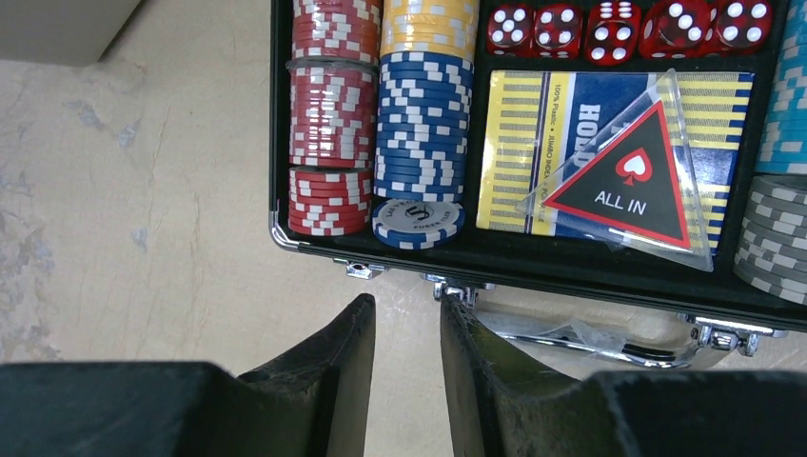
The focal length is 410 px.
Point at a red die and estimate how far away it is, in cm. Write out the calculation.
Pixel: (559, 18)
Edge pixels: (534, 29), (581, 32)
Size in pixels = sqrt((581 - 534)^2 + (32 - 29)^2) = 47 px
True size: about 1.8 cm
Distance = focal length * true size / size in pixels = 410 * 1.8 / 47 = 15.7 cm
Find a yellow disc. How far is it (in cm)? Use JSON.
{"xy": [410, 47], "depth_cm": 15.8}
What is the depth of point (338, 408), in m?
0.070
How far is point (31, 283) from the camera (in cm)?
33.3
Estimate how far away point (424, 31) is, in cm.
15.6
